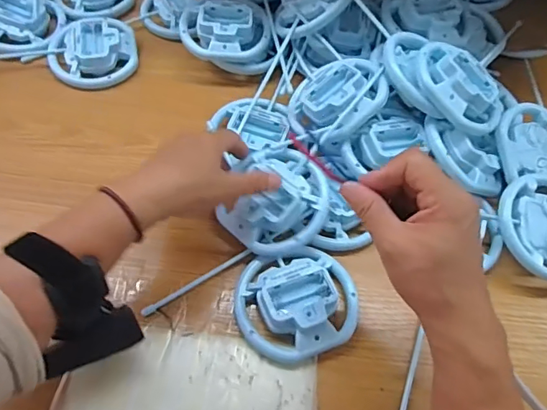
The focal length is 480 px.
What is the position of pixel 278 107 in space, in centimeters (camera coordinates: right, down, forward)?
(0.5, -10.7, 52.4)

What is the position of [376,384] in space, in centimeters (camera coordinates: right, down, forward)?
(8.3, 14.5, 38.5)

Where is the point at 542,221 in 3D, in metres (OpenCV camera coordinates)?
(0.249, 0.015, 0.443)

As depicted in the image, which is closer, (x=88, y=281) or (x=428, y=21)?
(x=88, y=281)

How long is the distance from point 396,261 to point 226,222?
19.5 cm

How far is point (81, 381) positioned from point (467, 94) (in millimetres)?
416

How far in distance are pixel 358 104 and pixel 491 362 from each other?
0.27m

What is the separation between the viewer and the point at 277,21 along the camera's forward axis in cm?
57.1

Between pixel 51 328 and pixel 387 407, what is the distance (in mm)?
255

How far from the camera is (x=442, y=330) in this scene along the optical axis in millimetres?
282

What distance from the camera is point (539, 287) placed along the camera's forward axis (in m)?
0.44

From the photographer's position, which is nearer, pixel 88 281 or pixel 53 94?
pixel 88 281

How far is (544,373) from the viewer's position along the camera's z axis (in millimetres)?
402

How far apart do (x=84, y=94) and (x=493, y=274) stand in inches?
19.03

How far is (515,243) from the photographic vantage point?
433mm

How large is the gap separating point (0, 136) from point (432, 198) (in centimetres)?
45.4

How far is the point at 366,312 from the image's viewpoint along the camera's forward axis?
0.42 meters

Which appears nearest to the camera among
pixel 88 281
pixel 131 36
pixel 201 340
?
pixel 88 281

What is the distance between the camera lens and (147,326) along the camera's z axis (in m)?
0.40

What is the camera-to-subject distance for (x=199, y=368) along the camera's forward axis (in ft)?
1.26

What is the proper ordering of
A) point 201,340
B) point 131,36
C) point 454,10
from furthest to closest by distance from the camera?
point 131,36 > point 454,10 > point 201,340

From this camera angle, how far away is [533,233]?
43.7 centimetres

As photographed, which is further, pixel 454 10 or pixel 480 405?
pixel 454 10
